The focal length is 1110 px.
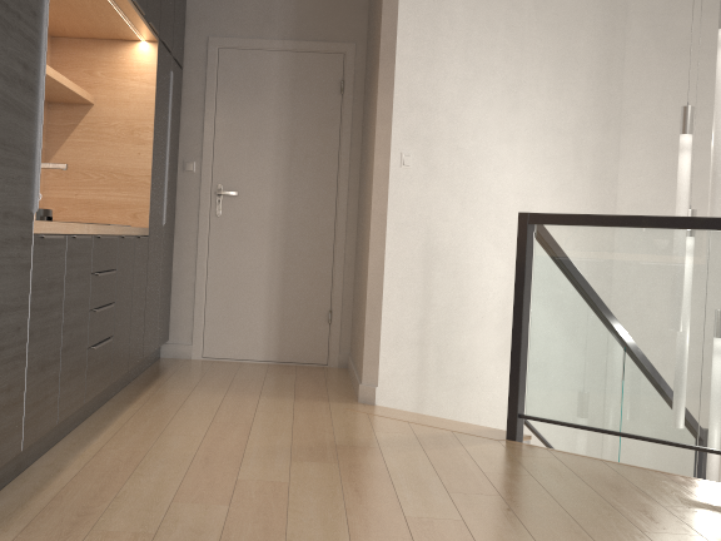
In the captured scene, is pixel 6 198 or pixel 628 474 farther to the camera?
pixel 628 474

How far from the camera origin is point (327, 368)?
23.7ft

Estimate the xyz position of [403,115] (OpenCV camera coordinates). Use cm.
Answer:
(22, -80, 578)

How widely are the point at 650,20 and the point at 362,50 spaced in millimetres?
1869

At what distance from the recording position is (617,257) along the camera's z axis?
4665 mm

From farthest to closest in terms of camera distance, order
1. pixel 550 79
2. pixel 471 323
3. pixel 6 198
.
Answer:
1. pixel 550 79
2. pixel 471 323
3. pixel 6 198

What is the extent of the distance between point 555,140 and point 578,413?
249 centimetres

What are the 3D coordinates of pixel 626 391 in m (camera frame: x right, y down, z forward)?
(1.07, 0.49, 4.63)

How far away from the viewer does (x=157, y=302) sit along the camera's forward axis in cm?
656

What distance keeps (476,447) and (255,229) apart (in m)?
2.98

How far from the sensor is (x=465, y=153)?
6.18 m

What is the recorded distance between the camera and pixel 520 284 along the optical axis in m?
4.95

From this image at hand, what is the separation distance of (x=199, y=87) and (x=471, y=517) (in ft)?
14.6

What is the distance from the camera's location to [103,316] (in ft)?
15.6

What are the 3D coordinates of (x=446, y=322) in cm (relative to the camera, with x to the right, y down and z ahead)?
(46, 28, 614)

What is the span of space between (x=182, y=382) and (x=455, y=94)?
2179 millimetres

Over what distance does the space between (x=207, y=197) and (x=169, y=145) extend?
0.69 meters

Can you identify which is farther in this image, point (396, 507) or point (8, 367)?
point (396, 507)

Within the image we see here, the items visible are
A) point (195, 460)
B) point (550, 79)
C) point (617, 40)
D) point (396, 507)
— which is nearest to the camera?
point (396, 507)

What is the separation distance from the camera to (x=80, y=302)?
13.9 feet

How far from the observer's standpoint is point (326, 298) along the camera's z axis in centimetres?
732

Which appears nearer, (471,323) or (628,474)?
(628,474)

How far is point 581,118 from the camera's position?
7.03 metres
